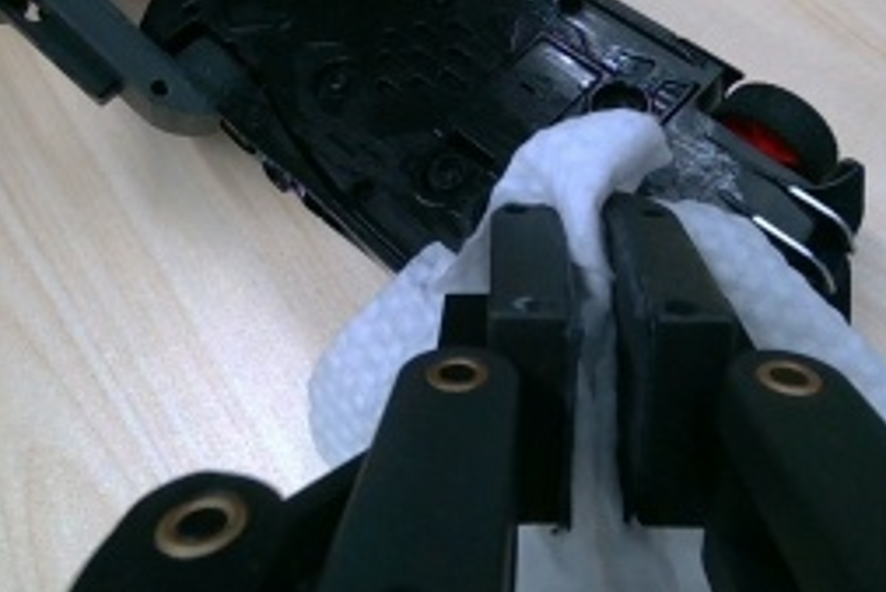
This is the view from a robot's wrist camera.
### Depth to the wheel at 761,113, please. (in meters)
0.117

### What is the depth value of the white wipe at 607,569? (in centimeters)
8.3

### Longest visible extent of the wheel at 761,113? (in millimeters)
20

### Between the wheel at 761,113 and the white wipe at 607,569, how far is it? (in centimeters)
7.0

